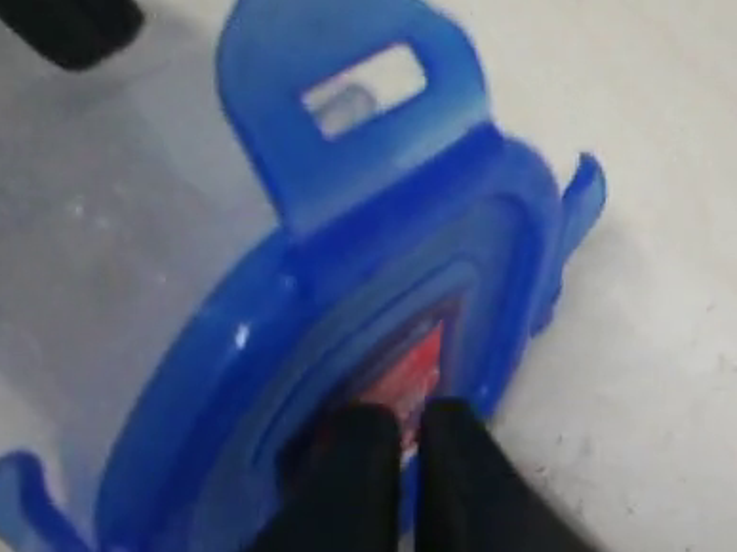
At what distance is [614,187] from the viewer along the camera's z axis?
0.188 m

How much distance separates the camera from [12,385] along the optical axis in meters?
0.206

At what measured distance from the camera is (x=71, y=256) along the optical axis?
0.213 meters

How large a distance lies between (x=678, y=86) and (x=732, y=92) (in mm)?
10

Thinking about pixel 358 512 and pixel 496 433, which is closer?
pixel 358 512

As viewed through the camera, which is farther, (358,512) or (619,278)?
(619,278)

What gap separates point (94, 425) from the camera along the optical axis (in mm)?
198

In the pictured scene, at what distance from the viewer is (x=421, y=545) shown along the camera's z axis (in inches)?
4.25

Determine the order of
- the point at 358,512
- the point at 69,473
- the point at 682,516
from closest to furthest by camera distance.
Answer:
1. the point at 358,512
2. the point at 682,516
3. the point at 69,473

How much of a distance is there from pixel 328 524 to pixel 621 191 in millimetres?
122

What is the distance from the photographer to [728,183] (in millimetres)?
183

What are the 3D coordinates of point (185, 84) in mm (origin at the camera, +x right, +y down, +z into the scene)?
(-43, -45, 220)

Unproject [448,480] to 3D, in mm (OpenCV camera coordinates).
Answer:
(8, 20, 94)

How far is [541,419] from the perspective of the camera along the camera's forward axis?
0.584 ft

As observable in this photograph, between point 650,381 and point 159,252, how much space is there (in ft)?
0.350

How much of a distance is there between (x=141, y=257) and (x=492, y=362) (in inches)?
3.37

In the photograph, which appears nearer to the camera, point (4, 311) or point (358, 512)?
point (358, 512)

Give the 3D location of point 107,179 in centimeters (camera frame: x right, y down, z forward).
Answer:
(-6.0, -2.2, 21.7)

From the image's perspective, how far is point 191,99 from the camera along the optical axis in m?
0.218

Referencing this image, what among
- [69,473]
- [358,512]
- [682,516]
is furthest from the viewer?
[69,473]

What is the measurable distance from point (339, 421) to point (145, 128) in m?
0.130

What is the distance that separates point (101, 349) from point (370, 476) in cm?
12.4

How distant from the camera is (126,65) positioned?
0.226 meters
